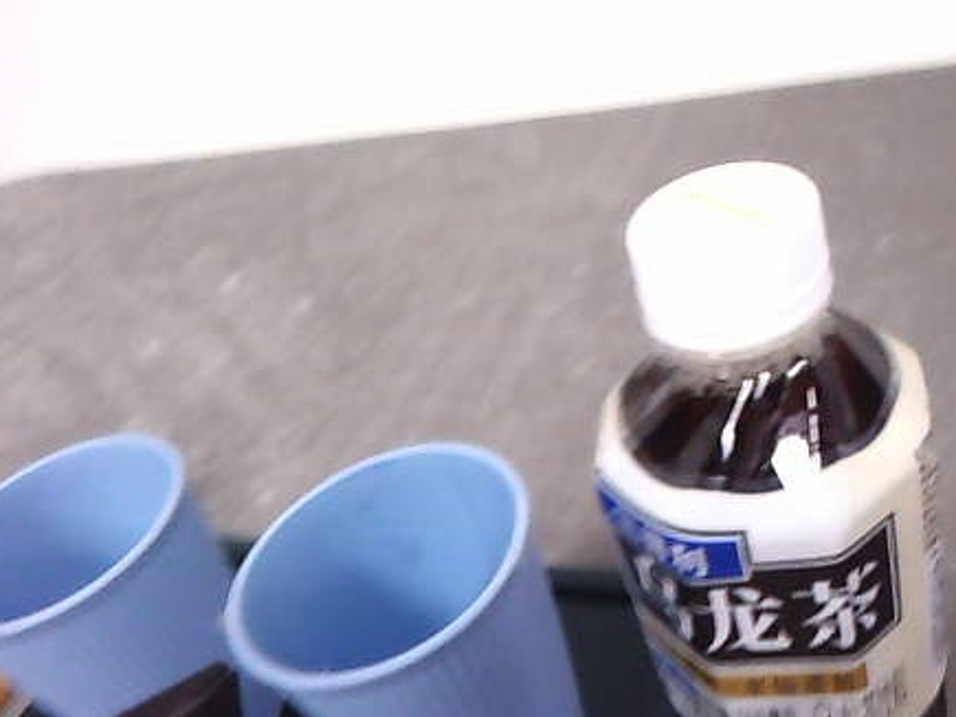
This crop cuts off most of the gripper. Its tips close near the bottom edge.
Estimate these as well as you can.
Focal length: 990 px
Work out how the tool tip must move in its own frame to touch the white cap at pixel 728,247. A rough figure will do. right 0.02 m, up 0.05 m, forward 0.05 m
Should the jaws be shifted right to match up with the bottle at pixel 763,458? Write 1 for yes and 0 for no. 1
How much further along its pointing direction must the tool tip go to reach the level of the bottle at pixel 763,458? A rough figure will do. around 0.04 m
